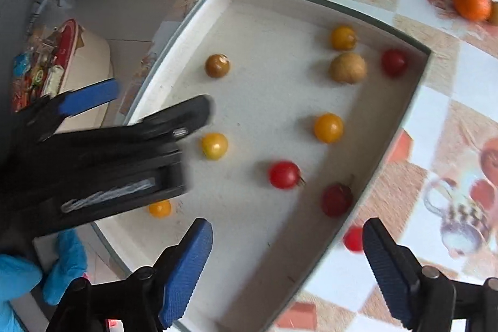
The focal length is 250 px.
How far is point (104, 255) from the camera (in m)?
0.239
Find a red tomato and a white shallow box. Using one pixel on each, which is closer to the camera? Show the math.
Red tomato: at (285, 175), depth ≈ 17.1 cm
White shallow box: at (272, 104), depth ≈ 19.6 cm
Compare the depths: 17.1 < 19.6
Closer: red tomato
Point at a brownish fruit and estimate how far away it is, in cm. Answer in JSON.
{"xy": [216, 66], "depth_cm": 19.7}
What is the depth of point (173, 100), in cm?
22.4
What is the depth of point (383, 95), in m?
0.177
